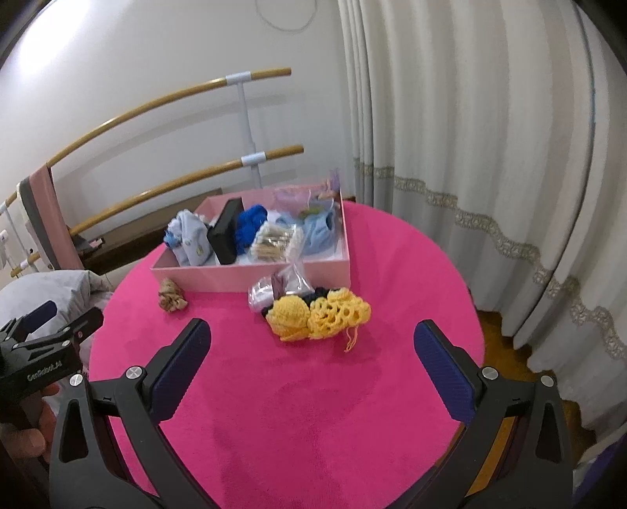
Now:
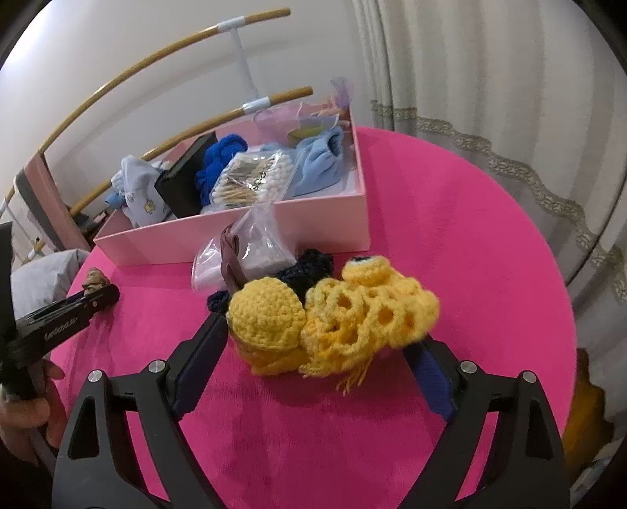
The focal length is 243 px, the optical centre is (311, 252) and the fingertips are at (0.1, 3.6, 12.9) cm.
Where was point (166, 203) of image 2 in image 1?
[213, 250]
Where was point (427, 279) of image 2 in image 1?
[381, 307]
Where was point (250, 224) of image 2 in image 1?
[290, 272]
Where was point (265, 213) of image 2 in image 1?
[298, 267]
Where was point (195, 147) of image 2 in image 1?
[230, 211]
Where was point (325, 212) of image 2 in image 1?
[329, 267]
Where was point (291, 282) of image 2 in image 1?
[306, 299]
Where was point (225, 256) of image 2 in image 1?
[276, 288]
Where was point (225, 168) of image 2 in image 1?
[258, 232]
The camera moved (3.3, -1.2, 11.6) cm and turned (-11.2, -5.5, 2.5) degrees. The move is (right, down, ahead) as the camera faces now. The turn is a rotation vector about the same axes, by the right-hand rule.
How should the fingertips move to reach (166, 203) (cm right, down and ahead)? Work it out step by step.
Same point in image 1: (213, 250)
Lens distortion: too large to triangulate
Depth ≈ 19.0 cm
Right of the camera ≈ -13.3 cm
Down from the camera ≈ -4.5 cm
From the fingertips = (right, down, depth) - fingertips = (-13.3, -4.5, 19.0) - (0.1, 3.6, 12.9) = (-13.4, -8.1, 6.1) cm
Would the fingertips close on that exact spot? no
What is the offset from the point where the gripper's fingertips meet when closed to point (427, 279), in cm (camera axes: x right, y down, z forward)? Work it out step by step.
Same point in image 1: (381, 307)
Lens distortion: too large to triangulate
Depth ≈ 12.3 cm
Right of the camera ≈ 6.4 cm
Down from the camera ≈ 1.5 cm
From the fingertips = (right, down, depth) - fingertips = (6.4, 1.5, 12.3) - (0.1, 3.6, 12.9) = (6.3, -2.1, -0.6) cm
Would the fingertips close on that exact spot? no
